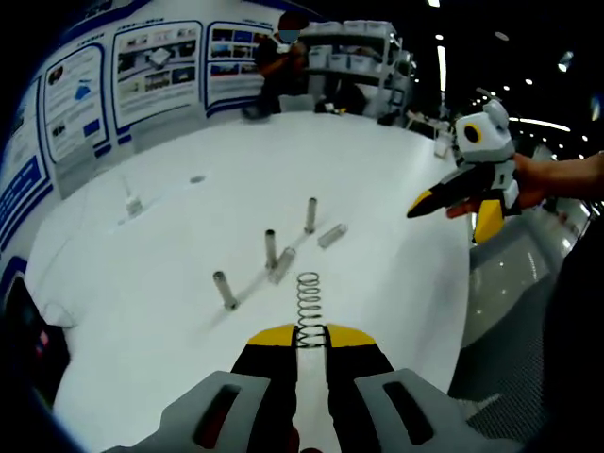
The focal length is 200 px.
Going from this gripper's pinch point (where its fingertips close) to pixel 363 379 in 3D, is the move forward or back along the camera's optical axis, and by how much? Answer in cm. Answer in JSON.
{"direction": "back", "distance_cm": 6.2}

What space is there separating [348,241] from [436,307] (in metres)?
0.165

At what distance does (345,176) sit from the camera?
18.68 inches

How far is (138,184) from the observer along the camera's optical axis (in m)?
0.405

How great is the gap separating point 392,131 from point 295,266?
127.3 cm

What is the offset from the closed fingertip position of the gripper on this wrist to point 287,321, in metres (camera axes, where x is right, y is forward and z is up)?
(-0.023, 0.083, -0.037)

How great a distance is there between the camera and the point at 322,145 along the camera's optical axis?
65.7 cm

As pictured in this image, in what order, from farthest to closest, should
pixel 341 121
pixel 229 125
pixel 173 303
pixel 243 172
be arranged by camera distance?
pixel 341 121 > pixel 229 125 > pixel 243 172 > pixel 173 303

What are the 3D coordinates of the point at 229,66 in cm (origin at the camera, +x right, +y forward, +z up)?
(-84.8, 155.3, 185.0)

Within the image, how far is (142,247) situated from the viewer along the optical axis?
249 mm

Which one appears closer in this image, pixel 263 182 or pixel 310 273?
pixel 310 273

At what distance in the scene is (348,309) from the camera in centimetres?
21.4

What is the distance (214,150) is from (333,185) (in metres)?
0.430

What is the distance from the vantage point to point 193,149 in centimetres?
60.2

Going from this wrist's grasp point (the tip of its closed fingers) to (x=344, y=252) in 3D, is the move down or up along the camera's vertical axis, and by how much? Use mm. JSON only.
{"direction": "up", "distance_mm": 29}

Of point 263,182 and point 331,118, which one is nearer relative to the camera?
point 263,182

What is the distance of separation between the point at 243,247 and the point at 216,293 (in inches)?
3.19

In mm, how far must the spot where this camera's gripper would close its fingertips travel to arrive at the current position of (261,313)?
106

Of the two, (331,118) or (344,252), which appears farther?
(331,118)

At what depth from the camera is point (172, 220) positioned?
0.305 m

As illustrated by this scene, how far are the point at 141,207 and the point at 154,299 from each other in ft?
0.749

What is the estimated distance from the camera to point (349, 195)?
404 mm

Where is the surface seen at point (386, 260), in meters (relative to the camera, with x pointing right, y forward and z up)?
(0.119, 0.275, -0.042)

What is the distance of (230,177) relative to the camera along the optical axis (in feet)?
1.408

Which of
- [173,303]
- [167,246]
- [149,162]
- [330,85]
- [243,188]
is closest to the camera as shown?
[173,303]

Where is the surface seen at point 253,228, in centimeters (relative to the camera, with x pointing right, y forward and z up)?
(-8.1, 30.6, 0.4)

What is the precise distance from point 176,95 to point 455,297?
234.1 centimetres
